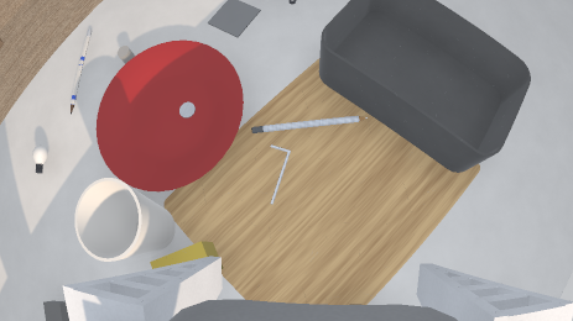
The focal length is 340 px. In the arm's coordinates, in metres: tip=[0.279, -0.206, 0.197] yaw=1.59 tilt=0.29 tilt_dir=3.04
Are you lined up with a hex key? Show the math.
Hex key: at (281, 170)
Spot straight below the gripper: (312, 257)
Error right in the image ~ -0.039 m
Error up in the image ~ 0.097 m
Image right, in the arm's axes = (cos(yaw), sin(yaw)) = (cos(1.59), sin(1.59)) = (-0.019, 1.000)
Image up, in the arm's axes = (-sin(yaw), cos(yaw)) = (-1.000, -0.019)
Move = error right * image right + error up * image up = -0.039 * (-0.019, 1.000) + 0.097 * (-1.000, -0.019) = (-0.096, -0.041) m
Target = tip + move = (0.279, -0.206) + (-0.096, -0.041) = (0.183, -0.247) m
Distance to move = sqrt((-0.096)**2 + (-0.041)**2) = 0.104 m
Lined up (within 0.02 m)? 0.104 >= 0.02, so no
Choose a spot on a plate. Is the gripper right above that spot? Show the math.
Plate: at (156, 122)
Spot straight below the gripper: (312, 257)
Error right in the image ~ -0.204 m
Error up in the image ~ 0.151 m
Image right, in the arm's axes = (cos(yaw), sin(yaw)) = (cos(1.59), sin(1.59)) = (-0.019, 1.000)
Image up, in the arm's axes = (-sin(yaw), cos(yaw)) = (-1.000, -0.019)
Move = error right * image right + error up * image up = -0.204 * (-0.019, 1.000) + 0.151 * (-1.000, -0.019) = (-0.147, -0.207) m
Target = tip + move = (0.279, -0.206) + (-0.147, -0.207) = (0.132, -0.413) m
Distance to move = sqrt((-0.147)**2 + (-0.207)**2) = 0.254 m
Lined up (within 0.02 m)? 0.254 >= 0.02, so no
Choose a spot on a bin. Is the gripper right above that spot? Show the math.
Bin: at (423, 72)
Spot straight below the gripper: (312, 257)
Error right in the image ~ 0.139 m
Error up in the image ~ 0.237 m
Image right, in the arm's axes = (cos(yaw), sin(yaw)) = (cos(1.59), sin(1.59)) = (-0.019, 1.000)
Image up, in the arm's axes = (-sin(yaw), cos(yaw)) = (-1.000, -0.019)
Move = error right * image right + error up * image up = 0.139 * (-0.019, 1.000) + 0.237 * (-1.000, -0.019) = (-0.240, 0.134) m
Target = tip + move = (0.279, -0.206) + (-0.240, 0.134) = (0.039, -0.072) m
Distance to move = sqrt((-0.240)**2 + 0.134**2) = 0.275 m
Lined up (within 0.02 m)? 0.275 >= 0.02, so no
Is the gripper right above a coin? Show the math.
Coin: at (187, 110)
Spot straight below the gripper: (312, 257)
Error right in the image ~ -0.163 m
Error up in the image ~ 0.167 m
Image right, in the arm's axes = (cos(yaw), sin(yaw)) = (cos(1.59), sin(1.59)) = (-0.019, 1.000)
Image up, in the arm's axes = (-sin(yaw), cos(yaw)) = (-1.000, -0.019)
Move = error right * image right + error up * image up = -0.163 * (-0.019, 1.000) + 0.167 * (-1.000, -0.019) = (-0.164, -0.166) m
Target = tip + move = (0.279, -0.206) + (-0.164, -0.166) = (0.115, -0.372) m
Distance to move = sqrt((-0.164)**2 + (-0.166)**2) = 0.233 m
Lined up (within 0.02 m)? 0.233 >= 0.02, so no
